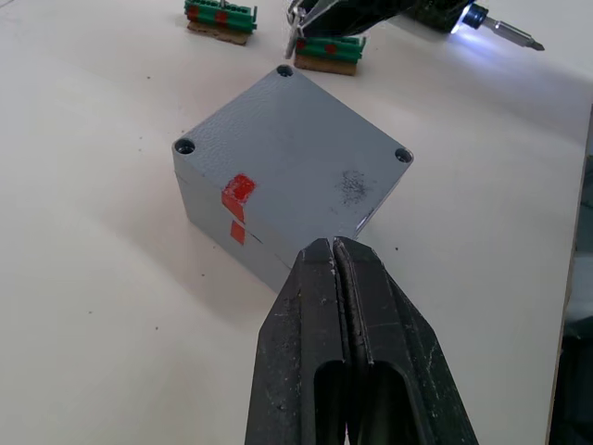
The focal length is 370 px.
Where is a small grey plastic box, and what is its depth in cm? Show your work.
Location: (278, 199)
Edge pixels: (213, 113), (357, 234)
Apparent size = sqrt((357 - 213)^2 + (234 - 113)^2) = 188 px
True size ≈ 7.7 cm
Distance from the camera = focal length * true size / apparent size = 370 * 7.7 / 188 = 15.2 cm
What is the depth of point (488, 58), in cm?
29.7
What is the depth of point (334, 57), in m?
0.25
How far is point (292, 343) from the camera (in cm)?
6.3
